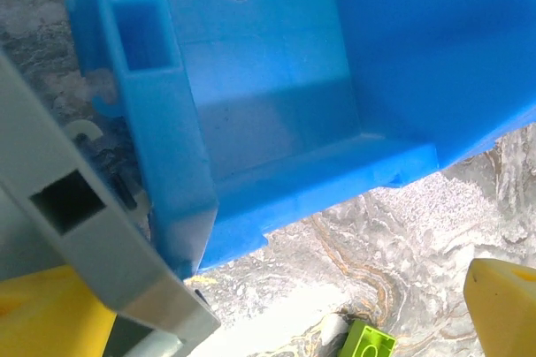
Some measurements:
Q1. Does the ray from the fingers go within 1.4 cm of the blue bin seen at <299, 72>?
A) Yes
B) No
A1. B

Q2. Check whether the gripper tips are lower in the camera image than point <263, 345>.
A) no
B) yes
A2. A

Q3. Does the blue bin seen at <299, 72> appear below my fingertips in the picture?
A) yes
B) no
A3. B

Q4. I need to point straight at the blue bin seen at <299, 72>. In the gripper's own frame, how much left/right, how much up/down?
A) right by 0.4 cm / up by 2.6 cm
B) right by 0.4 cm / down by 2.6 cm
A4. A

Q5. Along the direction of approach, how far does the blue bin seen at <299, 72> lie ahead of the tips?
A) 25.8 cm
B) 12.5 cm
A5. B

